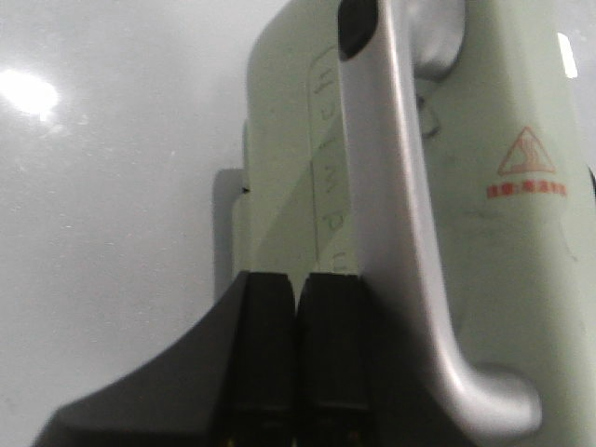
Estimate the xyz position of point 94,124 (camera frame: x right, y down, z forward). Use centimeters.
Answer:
(-14.3, -5.5, 32.2)

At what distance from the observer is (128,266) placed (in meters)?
0.308

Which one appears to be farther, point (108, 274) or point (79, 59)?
point (79, 59)

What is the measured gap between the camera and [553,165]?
126mm

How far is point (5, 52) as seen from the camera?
306mm

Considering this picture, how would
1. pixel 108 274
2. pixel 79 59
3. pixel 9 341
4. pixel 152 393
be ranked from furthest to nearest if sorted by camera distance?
pixel 79 59 → pixel 108 274 → pixel 9 341 → pixel 152 393

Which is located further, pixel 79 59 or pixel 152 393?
pixel 79 59

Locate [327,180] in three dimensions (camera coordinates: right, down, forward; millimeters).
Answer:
(11, -9, 174)

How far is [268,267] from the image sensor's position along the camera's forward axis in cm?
20.2

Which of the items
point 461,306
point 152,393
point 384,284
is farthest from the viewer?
point 461,306

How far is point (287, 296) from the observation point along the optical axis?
4.15 inches

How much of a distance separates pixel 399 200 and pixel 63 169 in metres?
0.269

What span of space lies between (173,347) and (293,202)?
0.376 ft

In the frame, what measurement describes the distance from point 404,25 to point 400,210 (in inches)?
1.91

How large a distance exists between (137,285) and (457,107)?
0.802 feet

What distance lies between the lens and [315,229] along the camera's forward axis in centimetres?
17.6

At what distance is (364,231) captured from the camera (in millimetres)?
113

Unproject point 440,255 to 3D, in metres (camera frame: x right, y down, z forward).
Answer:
(0.042, 0.016, 0.135)

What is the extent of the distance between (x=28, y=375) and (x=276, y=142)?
203mm

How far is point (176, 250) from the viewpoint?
325mm

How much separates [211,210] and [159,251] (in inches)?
1.94

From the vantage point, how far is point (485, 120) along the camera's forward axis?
133 mm

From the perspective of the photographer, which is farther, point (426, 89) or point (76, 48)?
point (76, 48)
